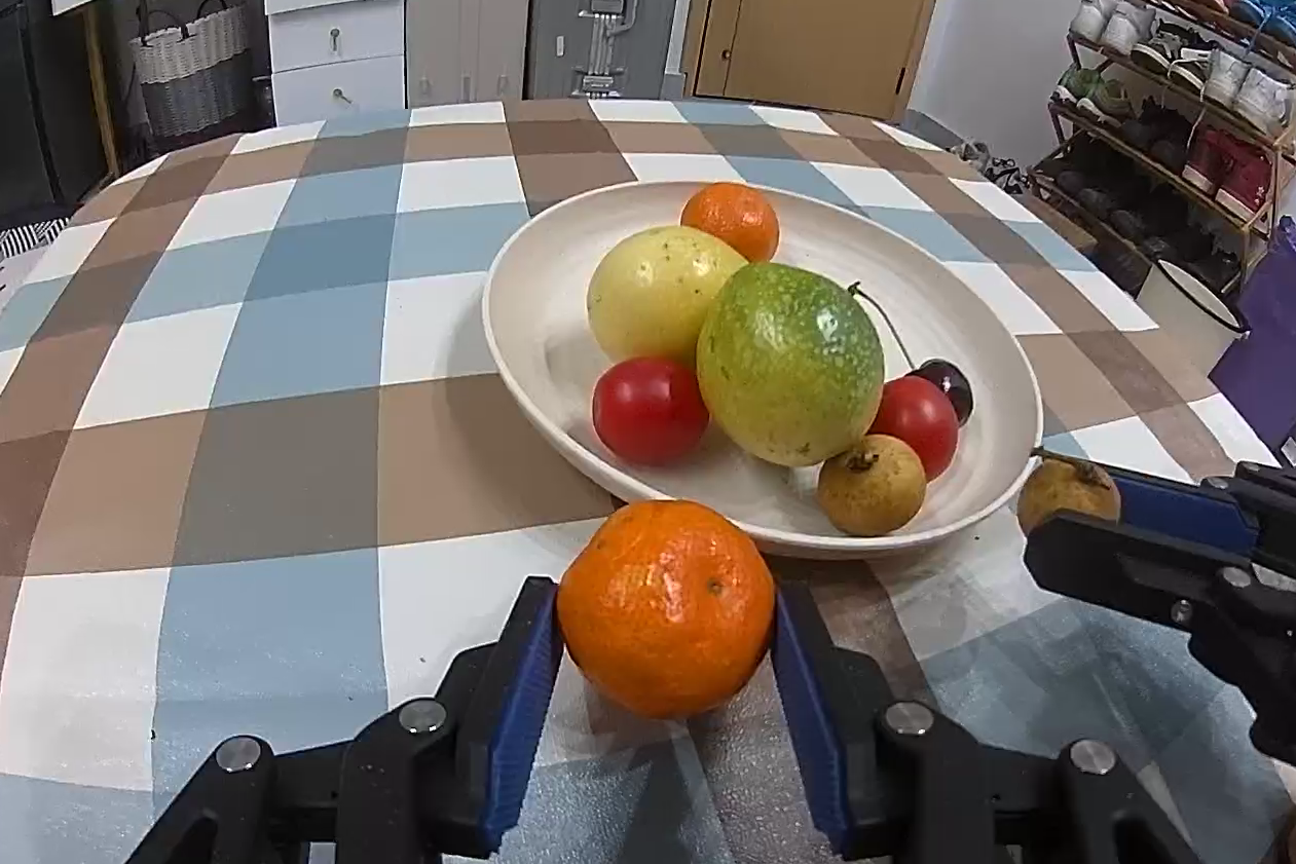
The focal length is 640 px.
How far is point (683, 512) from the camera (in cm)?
11.9
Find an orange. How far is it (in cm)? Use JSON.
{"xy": [668, 597], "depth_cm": 10.4}
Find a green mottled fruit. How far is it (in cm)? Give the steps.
Pixel: (787, 361)
Opposite edges: (757, 456), (823, 276)
Span in pixels = sqrt((823 - 757)**2 + (456 - 276)**2) = 192 px
Physical span ~ 4.7 cm
Distance = focal length * physical span / span in pixels = 640 * 4.7 / 192 = 15.7 cm
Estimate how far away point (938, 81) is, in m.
2.030
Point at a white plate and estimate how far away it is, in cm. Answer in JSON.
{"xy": [537, 328], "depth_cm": 21.4}
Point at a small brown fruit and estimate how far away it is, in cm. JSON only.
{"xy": [874, 486], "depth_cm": 15.6}
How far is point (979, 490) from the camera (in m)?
0.180
